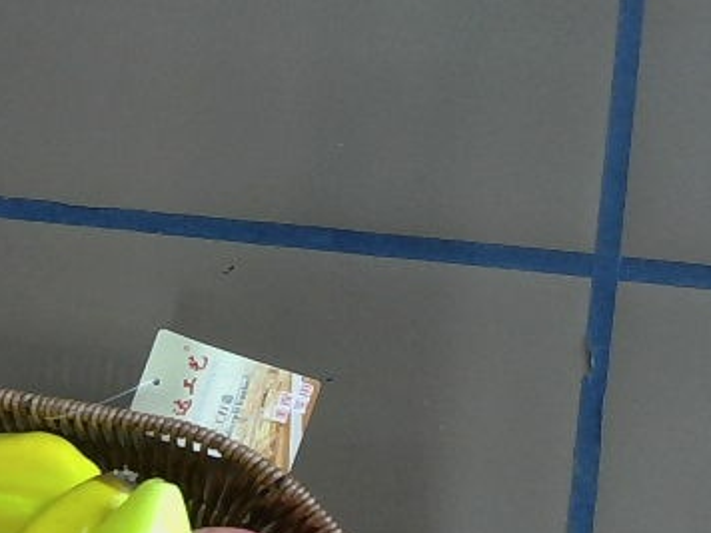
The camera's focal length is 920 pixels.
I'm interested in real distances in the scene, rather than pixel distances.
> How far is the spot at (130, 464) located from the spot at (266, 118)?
Somewhere around 15.9 cm.
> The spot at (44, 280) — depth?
Its depth is about 41.4 cm.
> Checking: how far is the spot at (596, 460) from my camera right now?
Roughly 37.6 cm.
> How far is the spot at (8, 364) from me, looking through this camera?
It's 41.1 cm away.
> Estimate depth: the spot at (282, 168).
The spot at (282, 168) sits about 40.5 cm away.
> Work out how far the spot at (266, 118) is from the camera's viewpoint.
Roughly 40.9 cm.
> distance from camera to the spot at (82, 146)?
Estimated at 41.8 cm.
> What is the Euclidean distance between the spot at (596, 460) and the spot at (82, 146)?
About 26.2 cm apart.
